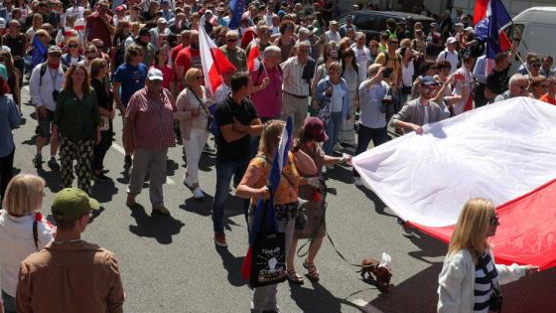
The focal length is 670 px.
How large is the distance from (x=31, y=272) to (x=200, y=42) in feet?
20.7

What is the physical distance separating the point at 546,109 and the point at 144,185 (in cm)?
520

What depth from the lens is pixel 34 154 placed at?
396 inches

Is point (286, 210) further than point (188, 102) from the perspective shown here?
No

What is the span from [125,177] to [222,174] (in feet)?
8.16

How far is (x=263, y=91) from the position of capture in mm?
9500

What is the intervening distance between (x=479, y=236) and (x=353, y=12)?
60.0 feet

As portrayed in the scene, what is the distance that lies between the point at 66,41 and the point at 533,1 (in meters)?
19.5

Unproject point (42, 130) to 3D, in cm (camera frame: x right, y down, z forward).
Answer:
(-333, -36, 929)

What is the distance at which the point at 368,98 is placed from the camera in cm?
929

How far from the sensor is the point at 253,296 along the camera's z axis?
18.1 feet

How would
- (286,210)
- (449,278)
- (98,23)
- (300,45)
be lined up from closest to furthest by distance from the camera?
(449,278)
(286,210)
(300,45)
(98,23)

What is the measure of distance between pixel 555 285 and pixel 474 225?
3.08 m

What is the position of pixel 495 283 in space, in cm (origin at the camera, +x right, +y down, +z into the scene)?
(138, 80, 433)

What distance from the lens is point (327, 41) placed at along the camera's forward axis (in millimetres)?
14540

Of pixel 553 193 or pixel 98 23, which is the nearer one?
pixel 553 193

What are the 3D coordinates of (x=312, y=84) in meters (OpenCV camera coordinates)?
(0.52, -1.11, 10.36)

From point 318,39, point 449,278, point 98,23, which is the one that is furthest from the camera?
point 318,39

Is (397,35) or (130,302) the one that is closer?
(130,302)

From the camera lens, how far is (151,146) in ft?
25.4

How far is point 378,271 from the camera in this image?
6.37m

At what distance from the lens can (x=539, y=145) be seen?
6645 millimetres

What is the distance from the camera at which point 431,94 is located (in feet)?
28.3
